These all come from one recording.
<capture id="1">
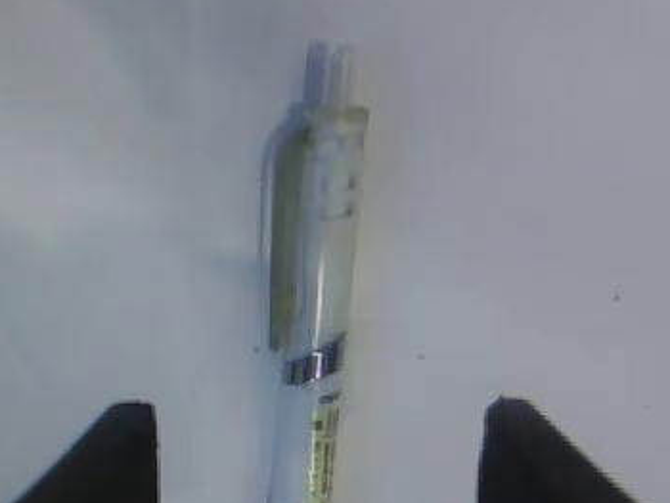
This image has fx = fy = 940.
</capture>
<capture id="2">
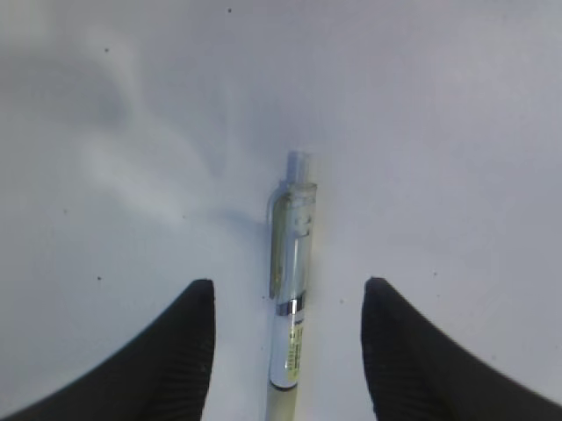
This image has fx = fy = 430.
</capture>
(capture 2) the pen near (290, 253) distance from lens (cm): 16.2
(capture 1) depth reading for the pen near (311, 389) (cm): 17.5
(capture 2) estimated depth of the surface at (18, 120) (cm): 15.9
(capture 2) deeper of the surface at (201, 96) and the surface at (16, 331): surface at (16, 331)
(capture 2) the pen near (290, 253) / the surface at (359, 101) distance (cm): 6.1
